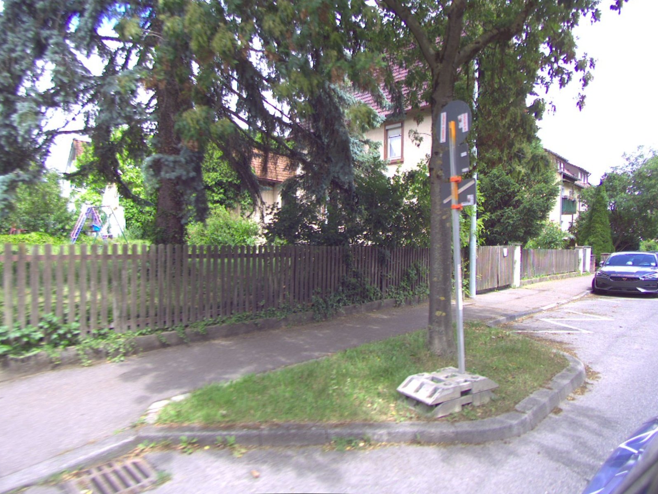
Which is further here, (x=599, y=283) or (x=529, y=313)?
(x=599, y=283)

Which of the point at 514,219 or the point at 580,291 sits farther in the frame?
the point at 514,219

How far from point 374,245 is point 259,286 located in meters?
3.10

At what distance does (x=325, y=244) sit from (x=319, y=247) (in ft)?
0.60

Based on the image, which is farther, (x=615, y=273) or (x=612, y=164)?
(x=612, y=164)

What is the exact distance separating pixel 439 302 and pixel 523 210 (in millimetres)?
6738

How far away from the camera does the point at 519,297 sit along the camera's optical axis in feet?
39.4

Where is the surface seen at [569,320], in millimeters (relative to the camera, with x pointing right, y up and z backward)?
(4861, -1441, -8619)

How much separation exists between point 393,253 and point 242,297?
4.11m

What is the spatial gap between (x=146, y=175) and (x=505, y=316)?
7.16 metres

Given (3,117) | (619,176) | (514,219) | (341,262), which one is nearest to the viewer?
(3,117)

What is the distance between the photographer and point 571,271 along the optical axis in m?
20.1

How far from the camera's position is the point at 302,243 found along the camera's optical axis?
23.2 feet

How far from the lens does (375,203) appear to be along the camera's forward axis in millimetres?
8556

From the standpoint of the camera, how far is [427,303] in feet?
31.8

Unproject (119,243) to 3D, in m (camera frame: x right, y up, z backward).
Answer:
(-2.52, 0.04, -4.75)

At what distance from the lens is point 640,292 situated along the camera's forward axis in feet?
47.0

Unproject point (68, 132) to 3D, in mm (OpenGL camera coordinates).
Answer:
(-4804, 2021, -7224)

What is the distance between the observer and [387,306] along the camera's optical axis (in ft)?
28.8

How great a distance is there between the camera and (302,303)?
7025mm

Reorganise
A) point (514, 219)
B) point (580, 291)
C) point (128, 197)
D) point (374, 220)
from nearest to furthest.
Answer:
point (374, 220), point (128, 197), point (580, 291), point (514, 219)

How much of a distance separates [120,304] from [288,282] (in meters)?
2.58

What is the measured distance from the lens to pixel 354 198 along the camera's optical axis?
9512mm
